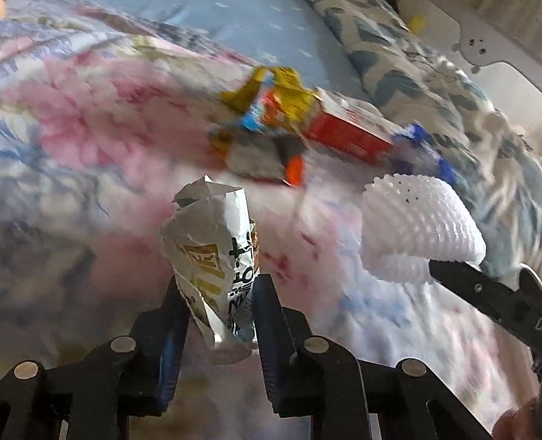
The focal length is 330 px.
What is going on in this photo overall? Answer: Black gripper fingers at the bottom are around a crumpled white and gold wrapper above a floral-patterned cloth. Another black piece of equipment reaches in from the right beside a bumpy white object. A small pile of colourful items lies behind them, with leaf-patterned fabric at the upper right.
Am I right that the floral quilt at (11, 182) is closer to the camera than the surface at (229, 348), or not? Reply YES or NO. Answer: NO
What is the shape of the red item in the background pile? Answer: Rectangular, like a box
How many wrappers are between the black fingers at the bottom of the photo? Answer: One
